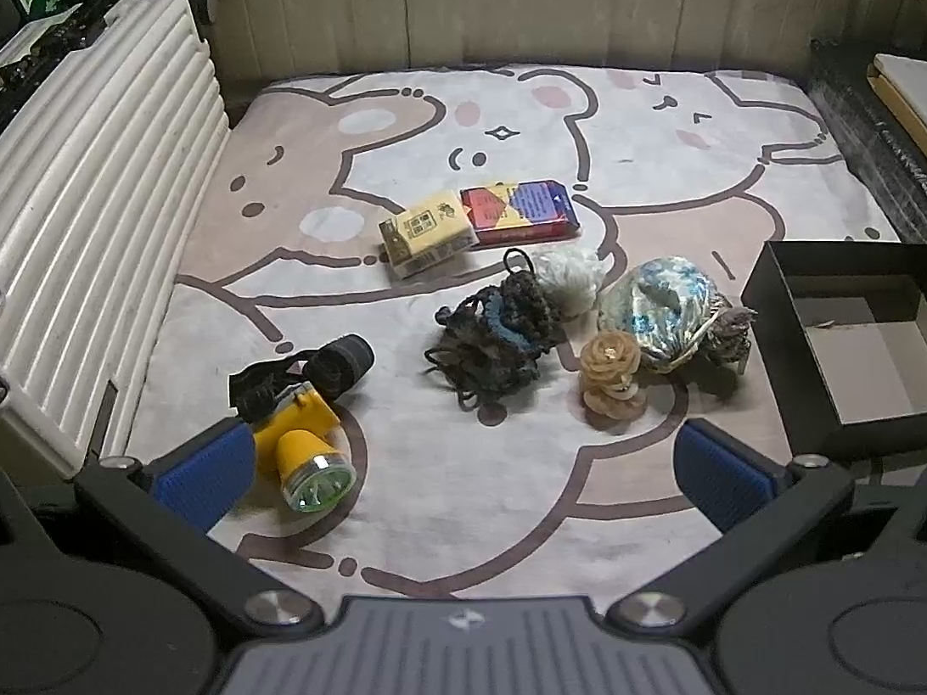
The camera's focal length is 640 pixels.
> If the yellow headlamp were pulled directly toward the blue patterned pouch, would it move to the right or left in the image?
[A] left [B] right
B
> If the picture were mirrored horizontally, on which side of the yellow headlamp would the white scrunchie show up, right or left?
[A] right [B] left
B
